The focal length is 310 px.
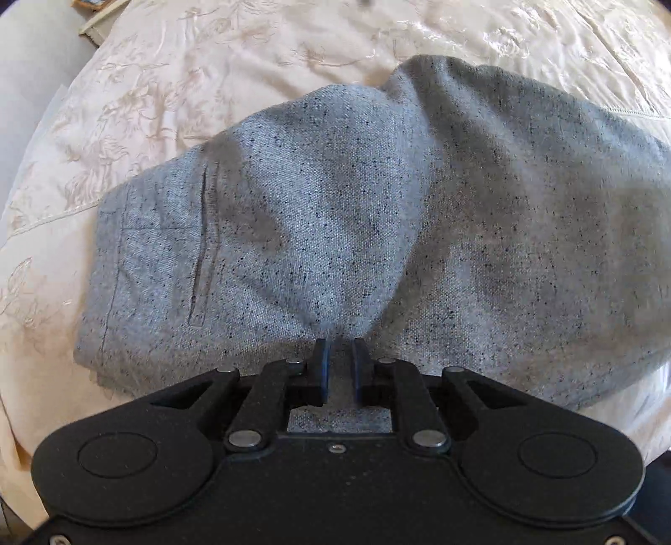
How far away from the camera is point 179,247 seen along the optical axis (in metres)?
0.180

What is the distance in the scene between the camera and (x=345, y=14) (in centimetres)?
24.5

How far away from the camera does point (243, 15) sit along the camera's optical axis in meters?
0.266

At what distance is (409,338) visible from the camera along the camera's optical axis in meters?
0.139

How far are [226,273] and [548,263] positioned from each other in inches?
6.97

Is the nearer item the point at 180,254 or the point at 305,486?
the point at 305,486

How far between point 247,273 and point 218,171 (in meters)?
0.072

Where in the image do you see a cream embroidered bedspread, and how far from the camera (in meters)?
[251,63], 0.236 meters

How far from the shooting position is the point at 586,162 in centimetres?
15.1

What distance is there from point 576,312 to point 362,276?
0.121 m

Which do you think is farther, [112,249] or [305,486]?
[112,249]

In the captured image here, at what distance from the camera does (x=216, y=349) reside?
0.158m

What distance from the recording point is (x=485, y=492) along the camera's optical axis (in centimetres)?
4.1

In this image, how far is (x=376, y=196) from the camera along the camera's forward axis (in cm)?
15.5

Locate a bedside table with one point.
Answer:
(97,16)

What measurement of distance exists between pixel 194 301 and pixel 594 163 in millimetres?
279

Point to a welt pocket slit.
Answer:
[203, 247]

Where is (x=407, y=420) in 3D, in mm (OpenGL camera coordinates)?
(16, -34, -66)

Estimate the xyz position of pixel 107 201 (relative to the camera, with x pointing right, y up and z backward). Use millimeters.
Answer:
(-187, 60, -197)

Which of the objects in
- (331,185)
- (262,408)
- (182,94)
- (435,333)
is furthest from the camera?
(182,94)
